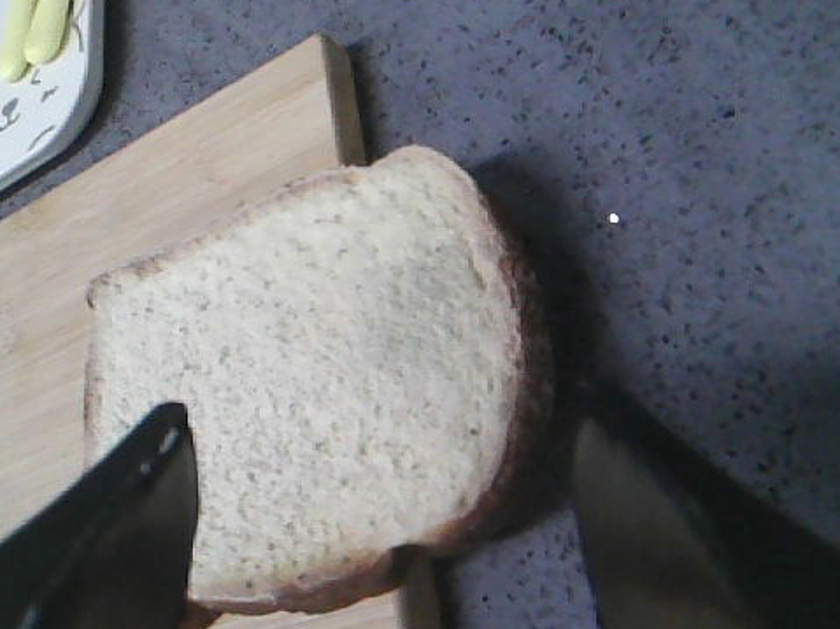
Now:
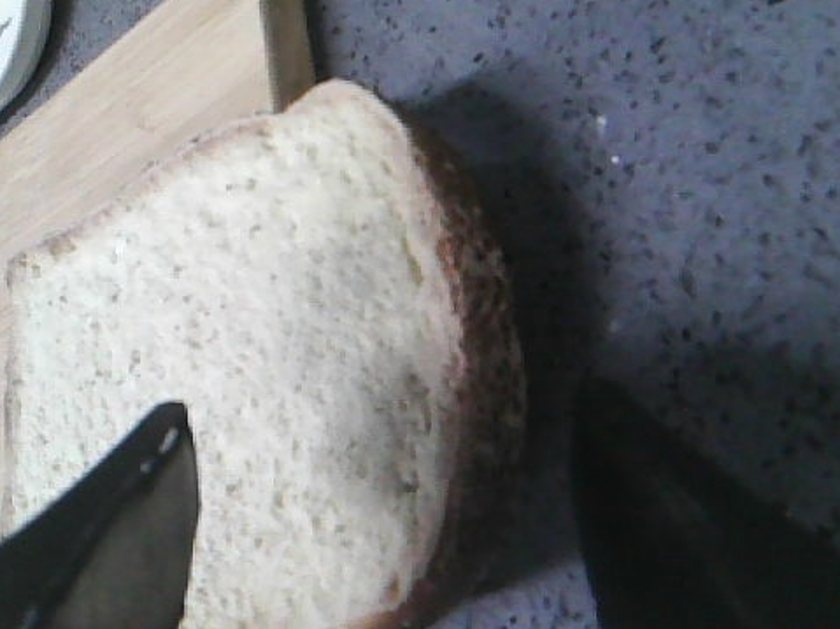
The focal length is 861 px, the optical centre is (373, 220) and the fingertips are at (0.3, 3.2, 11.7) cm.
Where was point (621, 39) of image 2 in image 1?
[617, 134]
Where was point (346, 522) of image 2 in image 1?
[421, 461]
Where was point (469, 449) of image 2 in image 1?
[523, 401]
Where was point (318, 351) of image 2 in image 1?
[398, 339]
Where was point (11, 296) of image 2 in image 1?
[89, 311]
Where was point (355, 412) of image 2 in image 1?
[430, 381]
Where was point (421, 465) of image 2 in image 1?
[485, 414]
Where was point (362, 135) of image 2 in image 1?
[436, 185]
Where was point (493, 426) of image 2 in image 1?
[537, 389]
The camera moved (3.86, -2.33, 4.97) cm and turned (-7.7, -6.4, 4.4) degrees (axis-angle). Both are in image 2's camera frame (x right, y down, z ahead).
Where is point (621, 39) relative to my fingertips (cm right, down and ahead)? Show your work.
Match in image 1: (617, 134)
Lens distortion: small
Corrected for the turn = (617, 134) rotated by (7.7, 6.4, -4.4) degrees = (720, -15)
Parallax in x = 720 - 621 = 99 px
Pixels from centre = 720 - 373 = 347 px
Depth = (focal length * move right - pixels from centre * move ahead) / parallax = (861 * 3.86 - 347 * 4.97) / 99 = (3323.46 - 1724.59) / 99 = 1598.87 / 99 = 16.2 cm
Right of the camera = (x - centre x) * depth / focal length = (621 - 373) * 16.2 / 861 = 4.7 cm
Down from the camera = (y - centre y) * depth / focal length = (39 - 220) * 16.2 / 861 = -3.4 cm
Offset = (right, down, depth) - fingertips = (4.7, -3.4, 16.2) - (0.3, 3.2, 11.7) = (4.4, -6.6, 4.5) cm
Is that point where the fingertips would close? no
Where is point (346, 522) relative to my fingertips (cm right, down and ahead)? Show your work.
Match in image 1: (421, 461)
Lens distortion: small
Corrected for the turn = (421, 461) rotated by (7.7, 6.4, -4.4) degrees = (530, 334)
Parallax in y = 334 - 522 = -188 px
Pixels from centre = 334 - 220 = 114 px
Depth = (focal length * move down - pixels from centre * move ahead) / parallax = (861 * (-2.33) - 114 * 4.97) / (-188) = (-2006.13 - 566.58) / (-188) = -2572.71 / (-188) = 13.7 cm
Right of the camera = (x - centre x) * depth / focal length = (346 - 373) * 13.7 / 861 = -0.4 cm
Down from the camera = (y - centre y) * depth / focal length = (522 - 220) * 13.7 / 861 = 4.8 cm
Offset = (right, down, depth) - fingertips = (-0.4, 4.8, 13.7) - (0.3, 3.2, 11.7) = (-0.7, 1.6, 2.0) cm
Is that point where the fingertips would close? no
